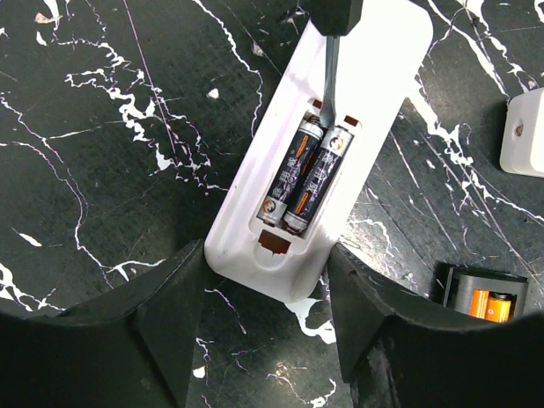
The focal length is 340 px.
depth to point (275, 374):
16 cm.
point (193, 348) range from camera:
12 cm.
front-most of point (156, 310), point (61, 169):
Point (156, 310).
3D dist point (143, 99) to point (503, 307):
18 cm.
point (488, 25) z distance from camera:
16 cm.
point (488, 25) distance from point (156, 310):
18 cm.
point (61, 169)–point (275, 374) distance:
13 cm.
